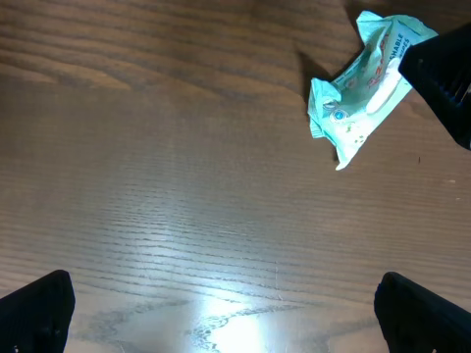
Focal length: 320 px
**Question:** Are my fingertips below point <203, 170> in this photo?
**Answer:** Yes

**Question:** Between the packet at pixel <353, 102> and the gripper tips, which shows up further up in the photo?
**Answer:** The packet at pixel <353, 102>

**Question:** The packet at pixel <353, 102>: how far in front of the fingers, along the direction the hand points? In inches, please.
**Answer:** 6.6 inches

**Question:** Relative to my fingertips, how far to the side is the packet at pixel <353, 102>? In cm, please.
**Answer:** Right: 9.8 centimetres

